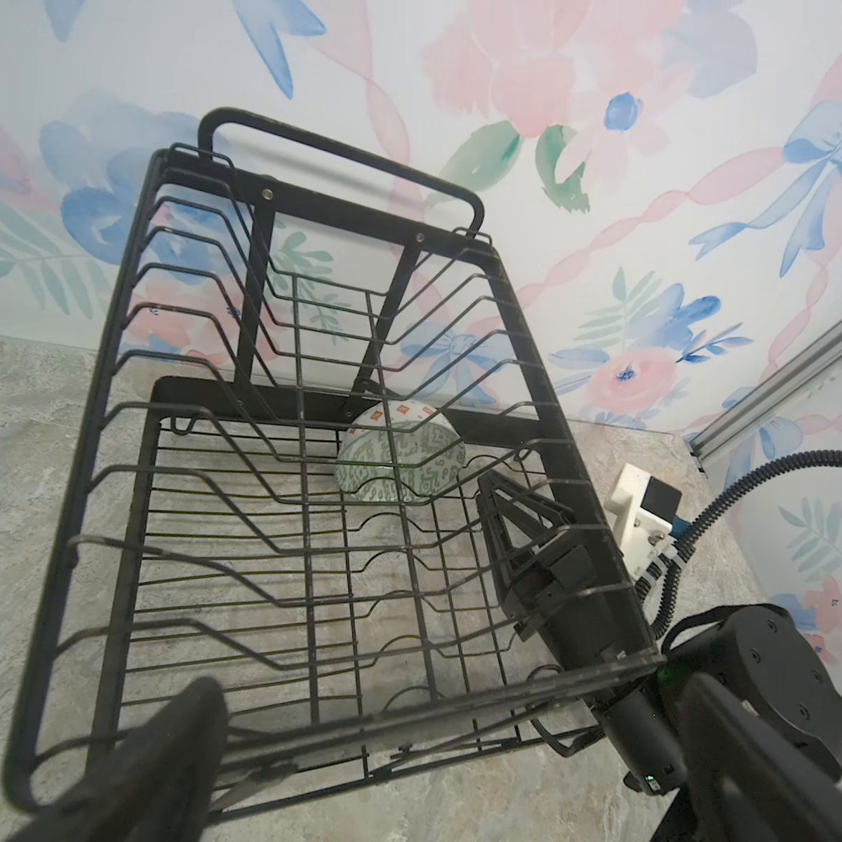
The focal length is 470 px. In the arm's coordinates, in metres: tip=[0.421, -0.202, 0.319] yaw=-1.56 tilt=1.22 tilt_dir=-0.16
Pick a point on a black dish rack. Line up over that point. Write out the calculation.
Black dish rack: pixel (242, 398)
Going straight down, the gripper lands at: (256, 824)
Offset right in the picture: about -0.085 m
Offset up in the picture: about 0.264 m
Picture right, in the arm's axes = (cos(yaw), sin(yaw)) = (cos(-1.56), sin(-1.56)) = (0.011, -1.000)
Picture up, in the arm's axes = (-sin(yaw), cos(yaw)) = (1.000, 0.011)
Move = offset right * picture right + offset up * picture up = -0.085 * (0.011, -1.000) + 0.264 * (1.000, 0.011) = (0.263, 0.088) m
New position = tip + move = (0.421, -0.202) + (0.263, 0.088) = (0.684, -0.114) m
Length of the move = sqrt(0.263^2 + 0.088^2) = 0.277 m
Lined up already (within 0.02 m)? 0.277 >= 0.02, so no
